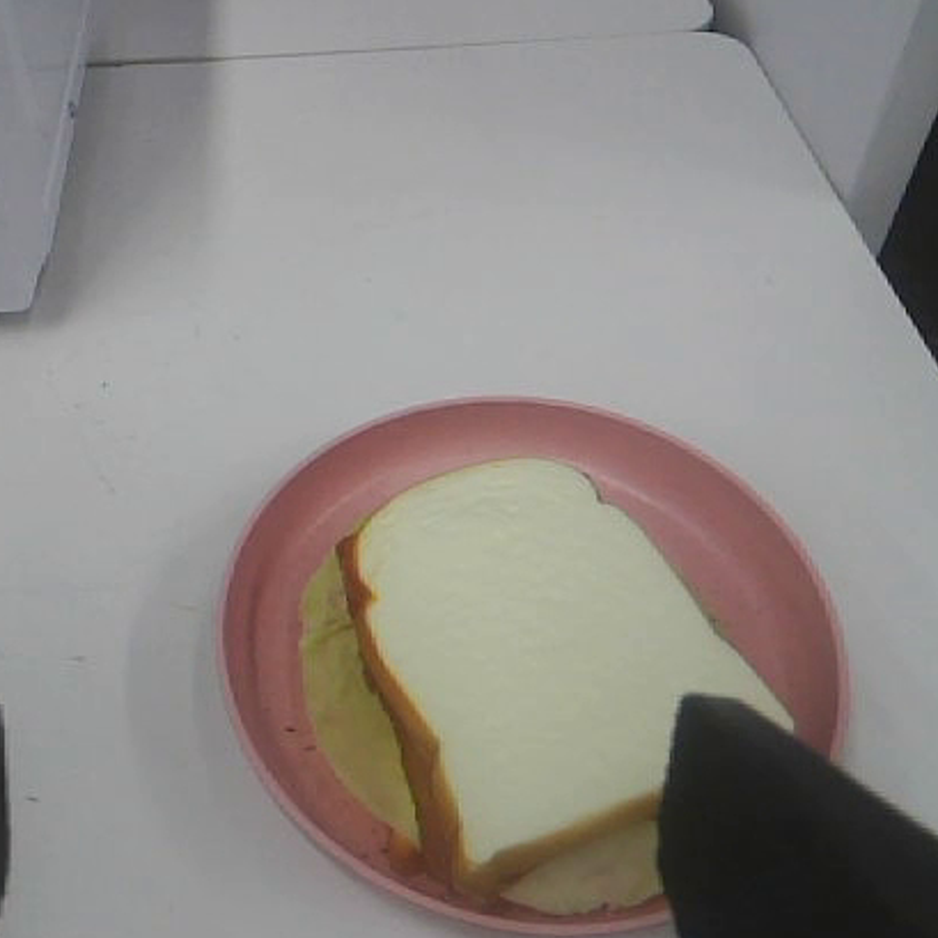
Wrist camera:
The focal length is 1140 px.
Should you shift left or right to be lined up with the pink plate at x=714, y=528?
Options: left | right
right
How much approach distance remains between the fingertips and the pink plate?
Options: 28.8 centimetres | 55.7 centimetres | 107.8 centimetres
28.8 centimetres
